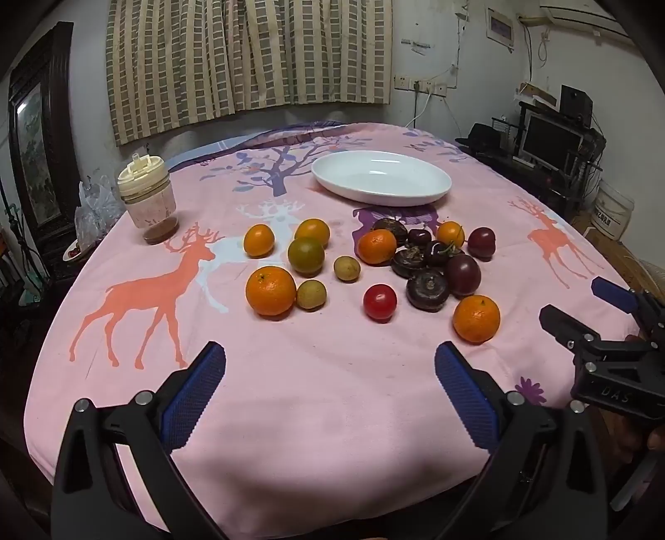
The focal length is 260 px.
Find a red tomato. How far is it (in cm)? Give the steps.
Position in the image: (379, 302)
Endpoints: (369, 317), (390, 287)
Size in the image = √((390 - 369)² + (317 - 287)²) = 37 px
Actual size ≈ 3.2 cm
Depth = focal length × actual size / size in the image = 260 × 3.2 / 37 = 22.5 cm
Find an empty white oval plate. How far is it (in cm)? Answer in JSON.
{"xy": [380, 177], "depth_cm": 46.5}
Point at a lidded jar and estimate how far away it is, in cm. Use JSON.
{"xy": [146, 198], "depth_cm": 27.6}
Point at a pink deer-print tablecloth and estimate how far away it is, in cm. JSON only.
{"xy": [333, 395], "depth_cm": 16.5}
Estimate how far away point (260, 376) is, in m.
0.178
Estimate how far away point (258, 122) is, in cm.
109.4
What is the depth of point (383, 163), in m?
0.514
